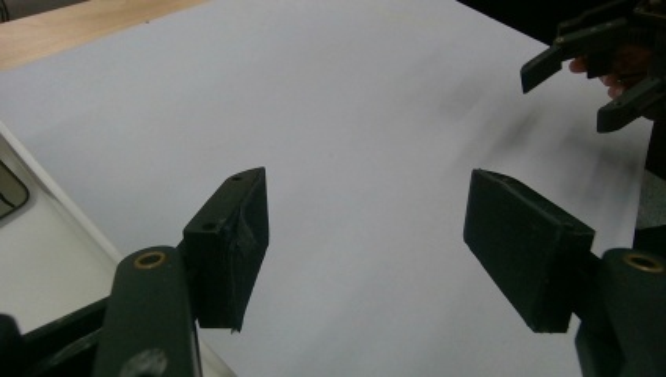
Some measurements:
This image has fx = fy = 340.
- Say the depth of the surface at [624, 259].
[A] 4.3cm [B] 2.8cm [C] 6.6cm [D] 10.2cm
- C
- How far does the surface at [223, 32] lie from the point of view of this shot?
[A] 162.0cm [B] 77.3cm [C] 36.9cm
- C
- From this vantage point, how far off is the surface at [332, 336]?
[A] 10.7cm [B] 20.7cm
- B
